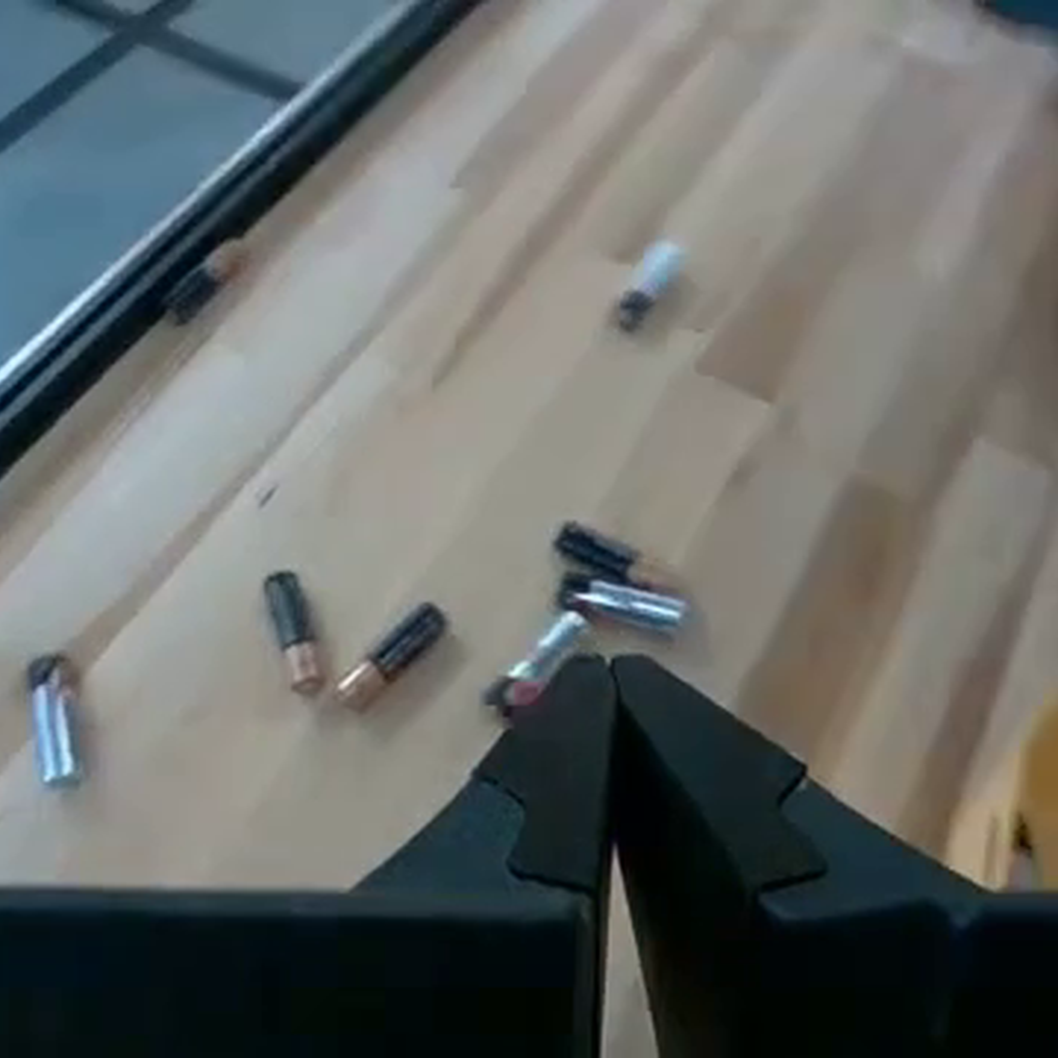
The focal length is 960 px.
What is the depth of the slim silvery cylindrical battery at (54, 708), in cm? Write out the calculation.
Actual size ~ 5.0 cm
Endpoints: (52, 656), (57, 785)
Size in pixels = sqrt((57 - 52)**2 + (785 - 656)**2) = 129 px
Distance from the camera = focal length * actual size / size in pixels = 960 * 5.0 / 129 = 37.2 cm
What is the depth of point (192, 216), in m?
0.47
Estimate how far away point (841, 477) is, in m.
0.42
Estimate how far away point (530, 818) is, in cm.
6.7
